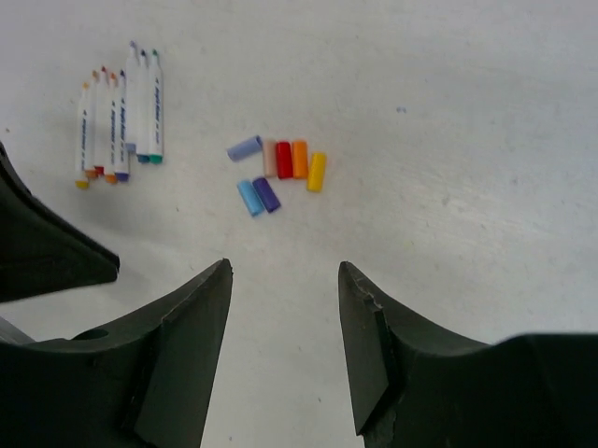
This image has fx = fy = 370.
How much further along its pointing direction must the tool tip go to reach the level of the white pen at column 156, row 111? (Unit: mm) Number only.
234
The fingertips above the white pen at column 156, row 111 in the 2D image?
no
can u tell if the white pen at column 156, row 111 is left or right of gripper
left
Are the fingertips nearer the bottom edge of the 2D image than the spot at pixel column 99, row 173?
yes
